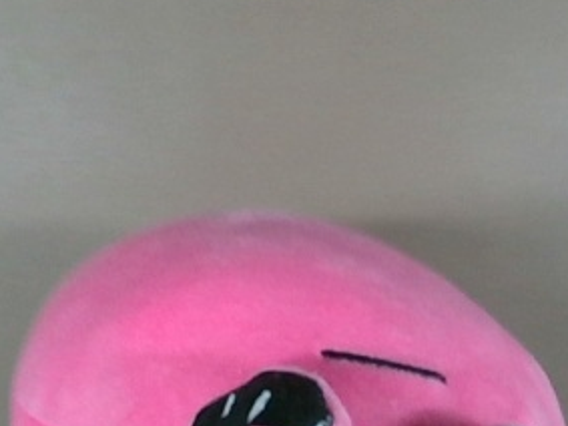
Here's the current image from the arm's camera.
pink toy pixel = <277, 328>
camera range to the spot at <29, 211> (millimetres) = 447
